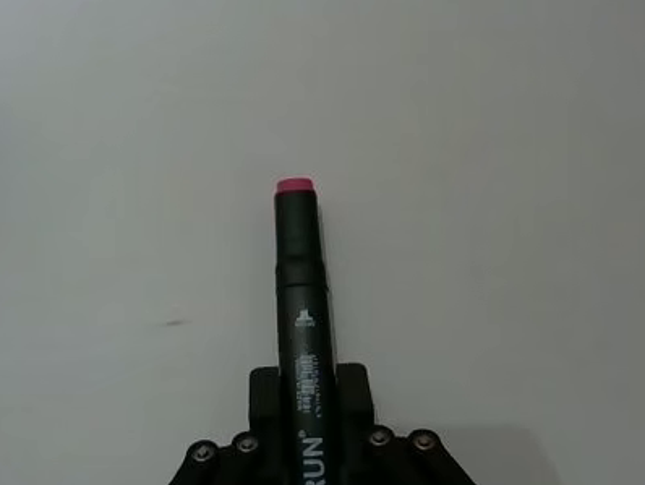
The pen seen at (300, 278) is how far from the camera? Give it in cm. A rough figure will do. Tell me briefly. The pen seen at (300, 278) has a depth from the camera of 18 cm.
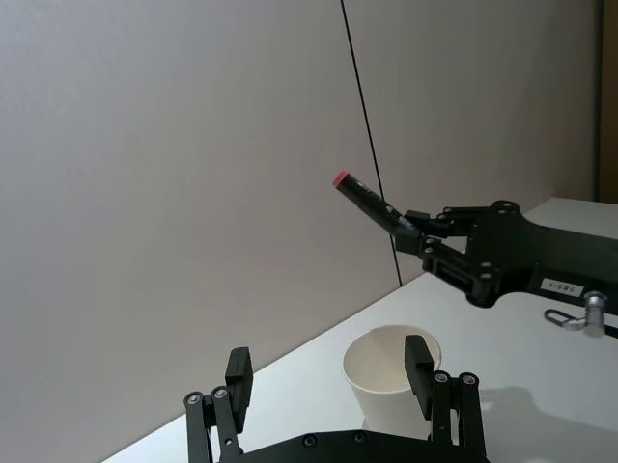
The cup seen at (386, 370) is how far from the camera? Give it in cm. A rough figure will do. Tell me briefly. The cup seen at (386, 370) has a depth from the camera of 38 cm.
